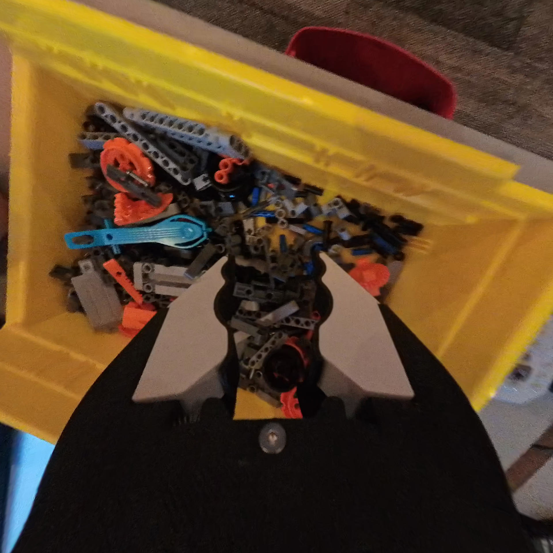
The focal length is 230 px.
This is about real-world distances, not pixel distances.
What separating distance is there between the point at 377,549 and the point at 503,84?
1.13m

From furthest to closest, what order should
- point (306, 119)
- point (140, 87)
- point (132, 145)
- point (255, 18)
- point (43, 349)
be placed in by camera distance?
point (255, 18) → point (43, 349) → point (132, 145) → point (140, 87) → point (306, 119)

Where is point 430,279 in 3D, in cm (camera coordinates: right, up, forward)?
(9.6, -0.2, 14.4)

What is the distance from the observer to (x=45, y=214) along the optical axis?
173 mm

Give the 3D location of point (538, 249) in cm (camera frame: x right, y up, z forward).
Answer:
(10.3, 1.1, 9.1)

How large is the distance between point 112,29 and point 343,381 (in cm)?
14.1

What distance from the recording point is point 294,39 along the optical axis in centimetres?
52.3

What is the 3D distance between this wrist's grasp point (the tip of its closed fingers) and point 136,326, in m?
0.14

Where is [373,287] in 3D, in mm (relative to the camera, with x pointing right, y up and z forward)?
(69, -8, 164)

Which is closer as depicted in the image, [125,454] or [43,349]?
[125,454]

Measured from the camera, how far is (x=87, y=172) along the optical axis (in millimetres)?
189

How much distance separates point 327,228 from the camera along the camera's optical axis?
17.5 cm

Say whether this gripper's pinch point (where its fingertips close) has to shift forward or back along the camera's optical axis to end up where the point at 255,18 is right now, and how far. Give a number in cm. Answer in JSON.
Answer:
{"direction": "forward", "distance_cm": 58.4}

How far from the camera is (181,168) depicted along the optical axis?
0.16m

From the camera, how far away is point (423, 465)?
1.81 inches

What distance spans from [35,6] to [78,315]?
217 mm

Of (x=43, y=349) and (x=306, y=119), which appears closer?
(x=306, y=119)

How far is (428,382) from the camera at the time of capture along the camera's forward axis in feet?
0.21

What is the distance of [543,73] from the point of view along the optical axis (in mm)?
685

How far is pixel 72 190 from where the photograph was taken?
0.18 meters

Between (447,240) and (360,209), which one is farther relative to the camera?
(360,209)

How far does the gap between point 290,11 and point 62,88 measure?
3.018 feet

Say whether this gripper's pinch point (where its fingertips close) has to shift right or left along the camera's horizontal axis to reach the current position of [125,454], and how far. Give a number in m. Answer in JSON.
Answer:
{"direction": "left", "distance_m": 0.031}

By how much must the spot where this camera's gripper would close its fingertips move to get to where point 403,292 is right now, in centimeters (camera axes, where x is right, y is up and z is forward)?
(9.3, -2.4, 1.4)

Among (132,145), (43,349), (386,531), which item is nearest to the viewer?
(386,531)

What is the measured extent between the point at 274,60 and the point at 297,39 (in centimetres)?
54.1

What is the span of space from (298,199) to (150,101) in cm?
10.8
